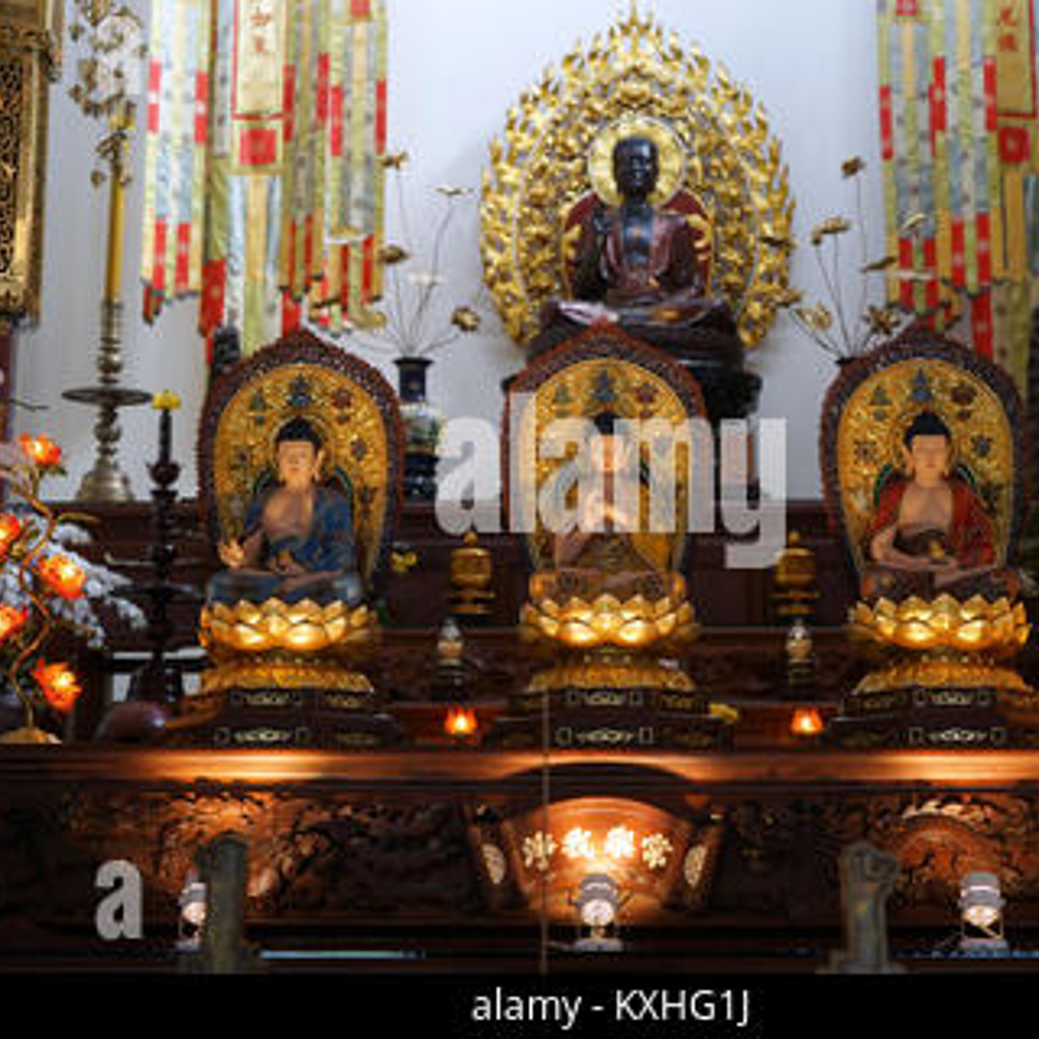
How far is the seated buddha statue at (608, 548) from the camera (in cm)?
422.3
